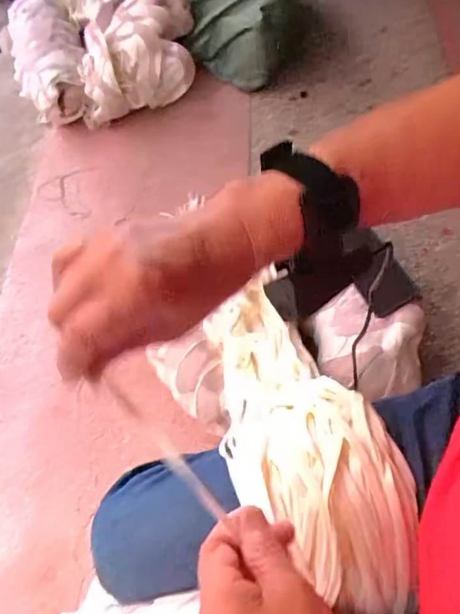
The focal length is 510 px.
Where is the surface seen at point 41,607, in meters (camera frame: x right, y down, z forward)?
(-0.273, 0.436, 0.756)

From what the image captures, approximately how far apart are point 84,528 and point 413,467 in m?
0.618

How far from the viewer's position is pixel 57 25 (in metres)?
1.323

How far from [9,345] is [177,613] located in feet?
2.493

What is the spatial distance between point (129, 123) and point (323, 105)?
50.1 centimetres

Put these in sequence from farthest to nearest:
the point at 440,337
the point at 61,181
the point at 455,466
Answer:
the point at 61,181
the point at 440,337
the point at 455,466

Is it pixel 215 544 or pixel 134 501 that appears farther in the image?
pixel 134 501

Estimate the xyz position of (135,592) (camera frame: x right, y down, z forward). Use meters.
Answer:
(-0.072, 0.219, 0.397)

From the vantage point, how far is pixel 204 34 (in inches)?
51.11

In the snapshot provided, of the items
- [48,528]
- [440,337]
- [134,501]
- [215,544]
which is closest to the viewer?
[215,544]

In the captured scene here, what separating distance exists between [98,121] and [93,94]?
0.265ft

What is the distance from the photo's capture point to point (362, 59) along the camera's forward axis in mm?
1448

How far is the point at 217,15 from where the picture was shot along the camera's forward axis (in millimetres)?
1303

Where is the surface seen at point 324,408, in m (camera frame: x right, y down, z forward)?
(0.078, 0.083, 0.416)

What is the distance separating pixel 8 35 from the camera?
1399 mm

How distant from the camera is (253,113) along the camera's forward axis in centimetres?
129.1

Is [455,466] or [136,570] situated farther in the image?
[136,570]

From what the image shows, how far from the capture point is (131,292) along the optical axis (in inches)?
9.25

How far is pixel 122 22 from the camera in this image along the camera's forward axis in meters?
1.283

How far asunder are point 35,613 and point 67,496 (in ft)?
0.538

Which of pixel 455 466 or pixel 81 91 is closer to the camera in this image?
pixel 455 466

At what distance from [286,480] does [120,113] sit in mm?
1139

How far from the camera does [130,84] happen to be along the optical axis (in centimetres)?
124.3
